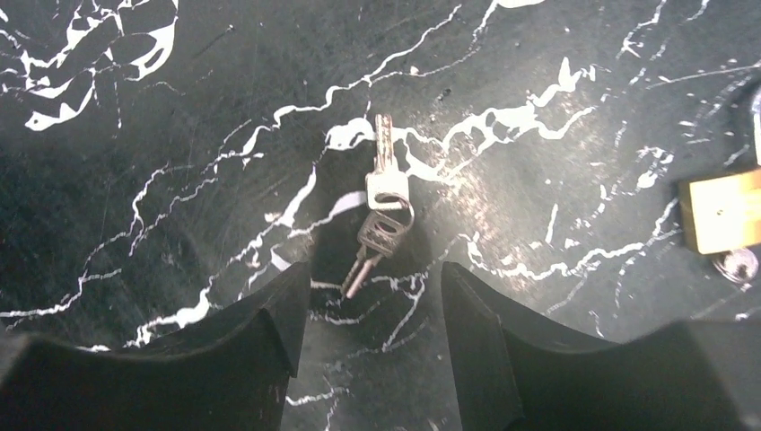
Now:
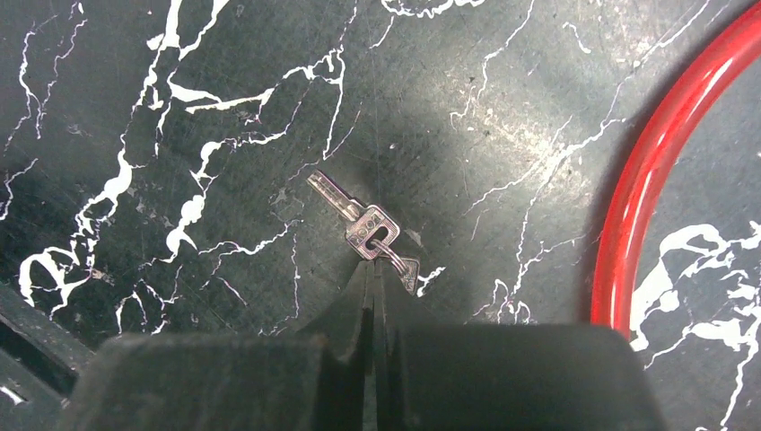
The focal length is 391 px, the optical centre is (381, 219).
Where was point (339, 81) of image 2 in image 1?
[415, 297]
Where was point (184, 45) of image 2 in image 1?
[296, 228]
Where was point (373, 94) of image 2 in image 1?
[438, 315]
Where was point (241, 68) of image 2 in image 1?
[339, 262]
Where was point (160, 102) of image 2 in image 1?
[257, 263]
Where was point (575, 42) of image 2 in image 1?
[594, 326]
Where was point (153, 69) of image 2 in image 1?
[261, 236]
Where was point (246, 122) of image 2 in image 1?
[327, 303]
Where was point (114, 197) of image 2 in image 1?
[183, 324]
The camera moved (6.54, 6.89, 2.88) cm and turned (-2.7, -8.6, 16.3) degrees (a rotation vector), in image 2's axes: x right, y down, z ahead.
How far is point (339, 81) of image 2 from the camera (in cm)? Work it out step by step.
Match in image 1: (415, 297)
Lens distortion: small
With the camera's turn undone = (415, 297) rotated by (2.7, 8.6, -16.3) degrees = (493, 259)
Disparity in y = 259 - 81 = 178 px
Pixels from centre = 259 - 219 = 40 px
Depth = (focal length · move down - pixels from centre · move ahead) / disparity = (391 · 6.89 - 40 · 2.88) / 178 = (2693.99 - 115.2) / 178 = 2578.79 / 178 = 14.5 cm
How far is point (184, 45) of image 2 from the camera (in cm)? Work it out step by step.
Match in image 1: (296, 228)
Lens distortion: small
With the camera's turn undone = (296, 228) rotated by (2.7, 8.6, -16.3) degrees = (358, 225)
Disparity in y = 225 - 45 = 180 px
Pixels from centre = 225 - 219 = 6 px
Depth = (focal length · move down - pixels from centre · move ahead) / disparity = (391 · 6.89 - 6 · 2.88) / 180 = (2693.99 - 17.28) / 180 = 2676.71 / 180 = 14.9 cm
